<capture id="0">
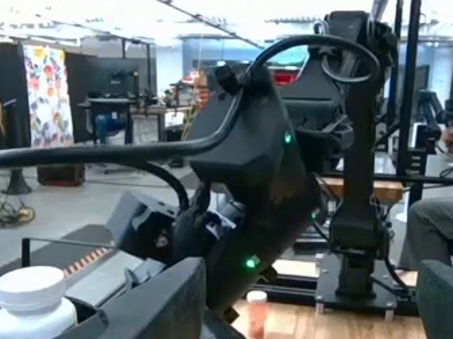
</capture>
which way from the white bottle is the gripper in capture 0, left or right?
Right
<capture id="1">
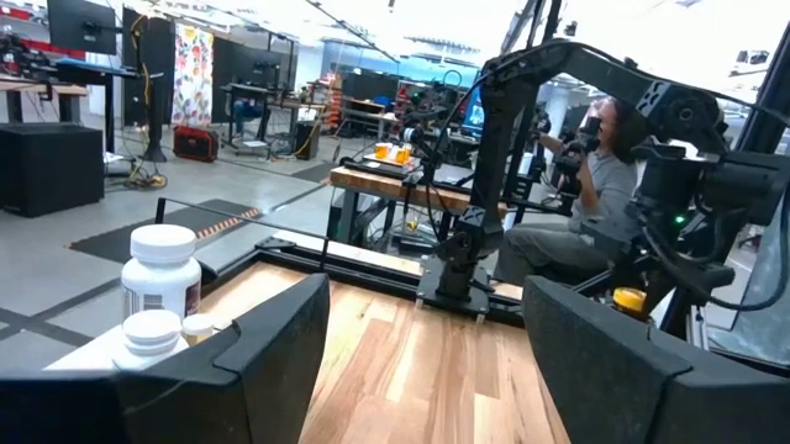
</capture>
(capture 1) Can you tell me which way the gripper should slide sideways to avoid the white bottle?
Right
